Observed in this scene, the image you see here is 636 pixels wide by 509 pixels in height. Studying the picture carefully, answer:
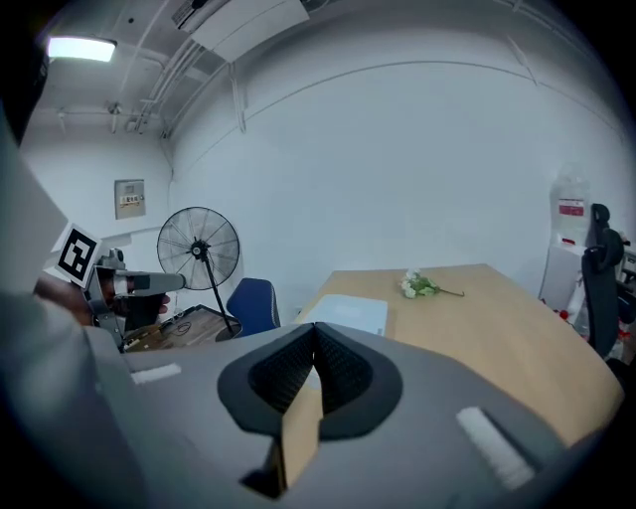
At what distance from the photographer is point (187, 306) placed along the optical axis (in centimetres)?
240.5

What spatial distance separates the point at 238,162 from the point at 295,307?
157.8 cm

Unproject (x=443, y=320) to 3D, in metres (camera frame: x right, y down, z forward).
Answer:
(0.485, 0.265, 0.440)

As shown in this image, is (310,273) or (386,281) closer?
(386,281)

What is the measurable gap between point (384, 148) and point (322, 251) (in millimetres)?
856

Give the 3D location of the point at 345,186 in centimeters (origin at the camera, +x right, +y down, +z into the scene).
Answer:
(20.6, -45.2, 99.4)

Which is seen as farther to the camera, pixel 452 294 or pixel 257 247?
pixel 257 247

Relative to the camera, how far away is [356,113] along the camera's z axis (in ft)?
2.758

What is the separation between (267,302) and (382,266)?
31.81 inches

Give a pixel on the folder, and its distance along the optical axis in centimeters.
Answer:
(342, 312), 51.2 centimeters

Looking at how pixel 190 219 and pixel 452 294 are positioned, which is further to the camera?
pixel 190 219

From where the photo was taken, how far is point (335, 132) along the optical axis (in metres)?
0.928

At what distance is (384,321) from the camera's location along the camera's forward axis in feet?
1.476

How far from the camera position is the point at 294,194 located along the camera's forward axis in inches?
45.19

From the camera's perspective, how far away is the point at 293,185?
1.135m

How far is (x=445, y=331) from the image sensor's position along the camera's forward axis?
391 millimetres

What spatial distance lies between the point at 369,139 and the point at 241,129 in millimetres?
1284

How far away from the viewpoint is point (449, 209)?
76.8 centimetres
